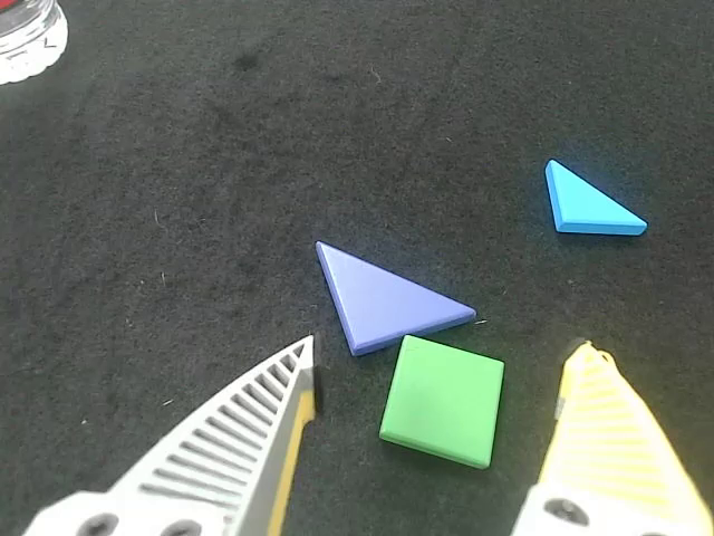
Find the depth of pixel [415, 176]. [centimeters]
22.3
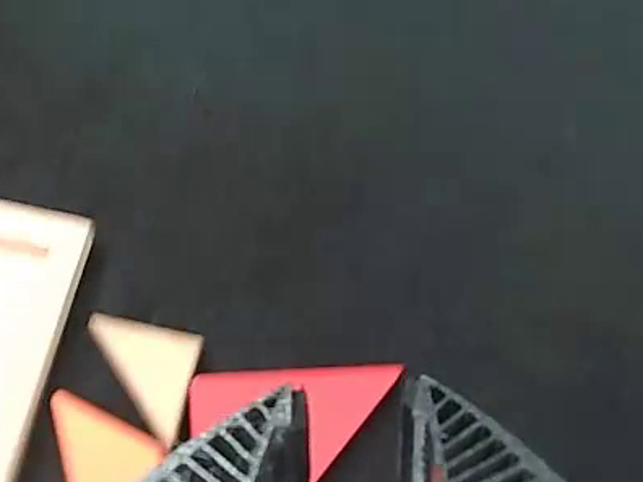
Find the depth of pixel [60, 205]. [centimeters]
24.0
